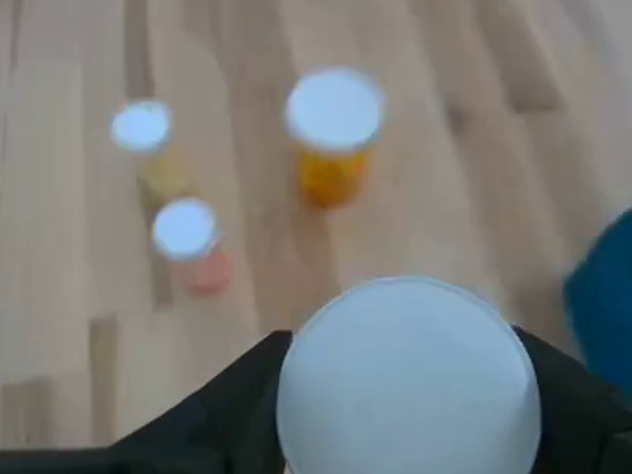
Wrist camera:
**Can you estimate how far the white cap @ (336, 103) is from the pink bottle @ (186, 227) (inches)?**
approximately 4 in

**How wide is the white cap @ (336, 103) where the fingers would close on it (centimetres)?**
approximately 5 cm

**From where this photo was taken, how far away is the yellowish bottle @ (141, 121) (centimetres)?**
approximately 23 cm

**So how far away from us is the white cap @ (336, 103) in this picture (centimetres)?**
approximately 23 cm

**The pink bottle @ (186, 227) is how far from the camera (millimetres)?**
approximately 213 mm

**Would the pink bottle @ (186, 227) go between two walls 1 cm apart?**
nope

